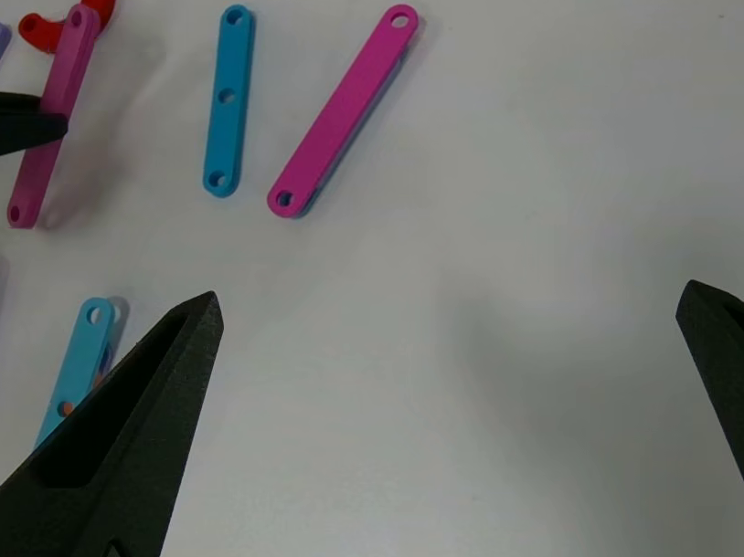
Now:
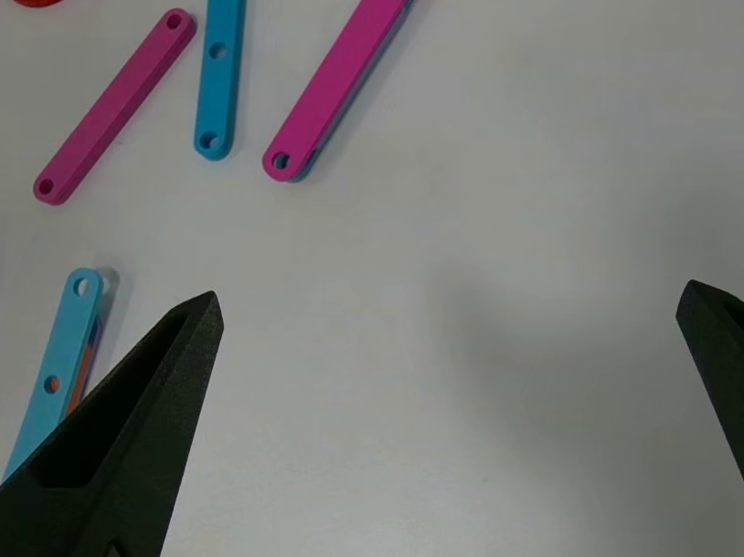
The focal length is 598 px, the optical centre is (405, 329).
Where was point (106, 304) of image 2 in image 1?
[117, 332]
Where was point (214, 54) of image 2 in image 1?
[222, 99]
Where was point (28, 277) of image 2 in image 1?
[43, 305]
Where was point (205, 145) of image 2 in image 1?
[213, 183]
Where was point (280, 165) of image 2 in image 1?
[283, 203]
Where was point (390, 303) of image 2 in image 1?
[386, 331]
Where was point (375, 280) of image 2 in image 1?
[371, 310]
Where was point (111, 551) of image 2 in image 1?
on the gripper
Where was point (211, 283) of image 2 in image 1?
hidden
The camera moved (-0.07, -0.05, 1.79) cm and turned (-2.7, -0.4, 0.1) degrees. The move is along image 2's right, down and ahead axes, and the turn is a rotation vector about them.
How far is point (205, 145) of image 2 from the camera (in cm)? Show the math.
In image 1: (213, 183)
Lens distortion: small
Corrected for the turn = (213, 183) rotated by (2.7, 0.4, -0.1) degrees = (215, 153)
Shift in x = 215 − 205 = 10 px
Pixels from centre = 215 − 405 = -190 px
Depth = (focal length × move right − pixels from centre × move ahead) ÷ shift = (598 × (-0.07) − (-190) × 1.79) ÷ 10 = (-41.86 − (-340.1)) ÷ 10 = 298.24 ÷ 10 = 29.8 cm
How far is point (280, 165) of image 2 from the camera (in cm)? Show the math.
In image 1: (283, 203)
Lens distortion: small
Corrected for the turn = (283, 203) rotated by (2.7, 0.4, -0.1) degrees = (286, 174)
Shift in y = 174 − 165 = 9 px, too small to triangulate
Depth ≈ 28.8 cm
